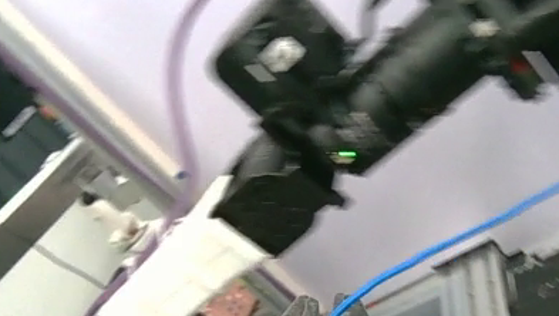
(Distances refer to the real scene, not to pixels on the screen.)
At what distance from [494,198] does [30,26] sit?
1.932ft

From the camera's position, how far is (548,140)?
72.3 cm

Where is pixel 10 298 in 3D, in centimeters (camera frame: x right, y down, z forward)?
(-102.4, 54.4, 245.2)

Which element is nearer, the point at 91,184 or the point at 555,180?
the point at 555,180

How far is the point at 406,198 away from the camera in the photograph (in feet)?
2.640

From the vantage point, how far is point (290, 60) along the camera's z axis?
0.366 metres

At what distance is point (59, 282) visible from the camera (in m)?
2.659

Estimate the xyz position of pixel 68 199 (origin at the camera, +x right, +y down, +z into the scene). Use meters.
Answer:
(-0.320, 0.068, 0.993)

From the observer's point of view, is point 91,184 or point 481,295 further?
point 91,184

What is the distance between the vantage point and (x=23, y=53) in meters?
0.732

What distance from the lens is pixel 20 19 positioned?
738 millimetres

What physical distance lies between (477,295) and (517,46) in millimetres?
546

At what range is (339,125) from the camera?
14.54 inches

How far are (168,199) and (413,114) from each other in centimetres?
51.3

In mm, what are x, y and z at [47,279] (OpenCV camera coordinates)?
(-946, 508, 2625)

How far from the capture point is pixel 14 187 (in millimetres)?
2712

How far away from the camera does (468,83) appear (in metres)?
0.339

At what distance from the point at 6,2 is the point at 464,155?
55.0cm

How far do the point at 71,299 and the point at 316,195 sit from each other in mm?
2506

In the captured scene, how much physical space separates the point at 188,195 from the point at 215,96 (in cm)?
14.2
